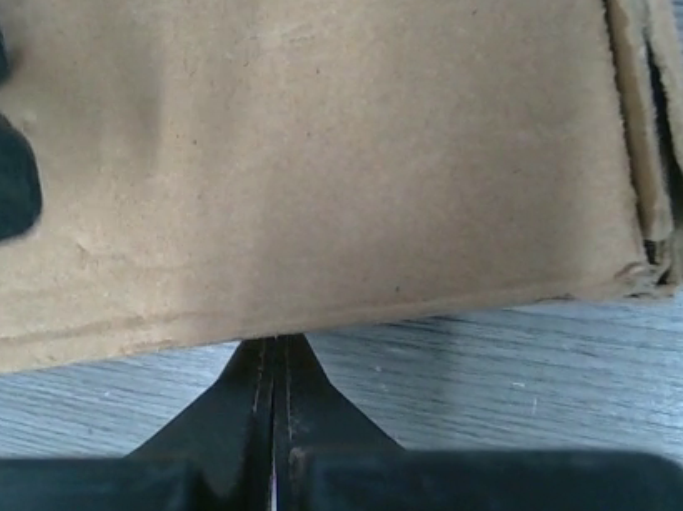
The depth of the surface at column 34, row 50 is 10 cm.
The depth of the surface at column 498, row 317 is 15 cm.
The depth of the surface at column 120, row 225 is 10 cm.
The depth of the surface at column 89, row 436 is 18 cm.
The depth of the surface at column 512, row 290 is 9 cm.
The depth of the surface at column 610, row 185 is 8 cm.
